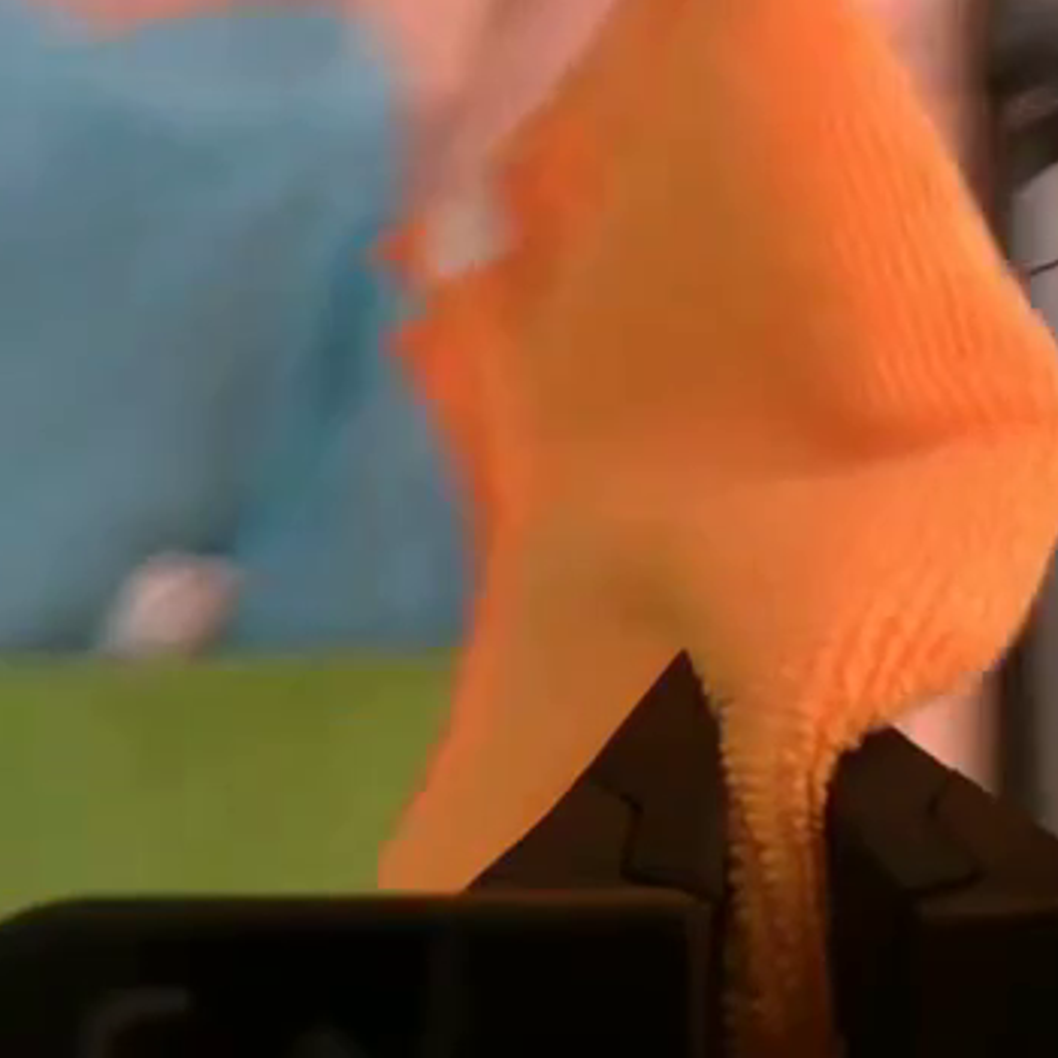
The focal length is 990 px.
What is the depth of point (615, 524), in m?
0.141
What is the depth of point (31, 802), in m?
0.197
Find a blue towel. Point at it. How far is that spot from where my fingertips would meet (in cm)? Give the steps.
Where the fingertips would meet: pixel (755, 686), depth ≈ 10.9 cm
Blue towel: pixel (52, 376), depth ≈ 21.3 cm
Forward = object depth - fingertip depth = 21.3 - 10.9 = 10.4 cm
Right of the fingertips ≈ -14.3 cm
Down from the fingertips ≈ -5.0 cm
Straight-line distance = √(forward² + right² + down²) = √(10.4² + (-14.3)² + (-5.0)²) = 18.4 cm
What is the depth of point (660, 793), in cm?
7.1
